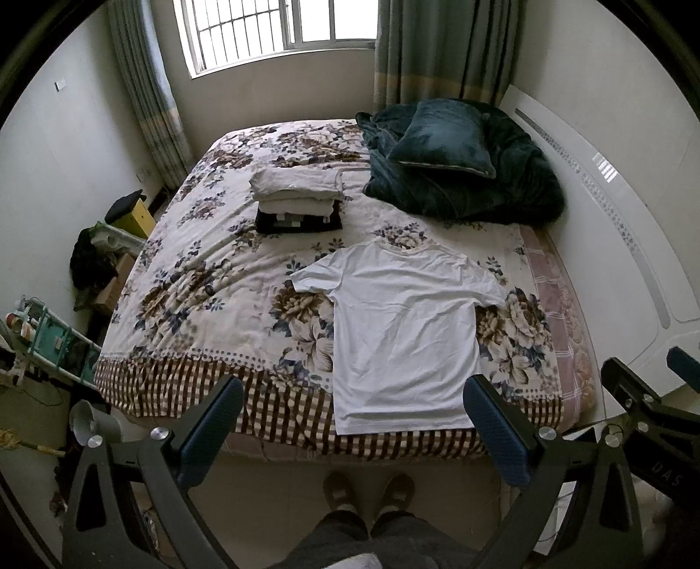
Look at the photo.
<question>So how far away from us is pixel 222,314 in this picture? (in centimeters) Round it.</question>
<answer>78 centimeters</answer>
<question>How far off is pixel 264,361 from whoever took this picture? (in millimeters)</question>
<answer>712 millimeters</answer>
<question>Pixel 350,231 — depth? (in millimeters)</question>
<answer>959 millimeters</answer>
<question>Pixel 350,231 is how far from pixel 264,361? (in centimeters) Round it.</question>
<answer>55 centimeters</answer>
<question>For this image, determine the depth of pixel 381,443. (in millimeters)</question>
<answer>617 millimeters</answer>
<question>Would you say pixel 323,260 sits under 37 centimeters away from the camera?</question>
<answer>no</answer>
